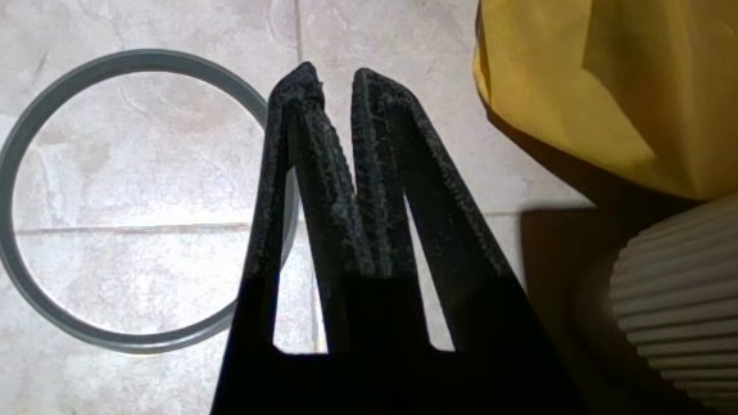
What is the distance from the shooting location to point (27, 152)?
680 millimetres

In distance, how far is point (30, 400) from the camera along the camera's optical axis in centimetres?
64.3

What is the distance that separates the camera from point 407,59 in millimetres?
750

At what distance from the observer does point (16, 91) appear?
2.259 ft

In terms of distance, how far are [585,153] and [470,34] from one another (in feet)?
0.559

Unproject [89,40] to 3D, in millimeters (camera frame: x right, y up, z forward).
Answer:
(-252, 149, 707)

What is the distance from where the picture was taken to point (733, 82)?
48.7 centimetres

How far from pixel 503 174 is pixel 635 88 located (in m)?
0.161

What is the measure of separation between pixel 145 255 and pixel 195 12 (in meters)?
0.224

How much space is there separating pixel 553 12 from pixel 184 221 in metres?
0.343

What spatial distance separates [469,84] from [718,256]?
302mm

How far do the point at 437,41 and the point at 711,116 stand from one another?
282mm

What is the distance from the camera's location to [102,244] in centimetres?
67.4

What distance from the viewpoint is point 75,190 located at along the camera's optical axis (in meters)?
0.679

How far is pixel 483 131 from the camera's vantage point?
74.5 cm

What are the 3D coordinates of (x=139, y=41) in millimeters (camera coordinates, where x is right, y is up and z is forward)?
(-208, 148, 714)

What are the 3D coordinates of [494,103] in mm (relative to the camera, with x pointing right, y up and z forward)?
(106, 91, 729)

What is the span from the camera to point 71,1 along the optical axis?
713mm
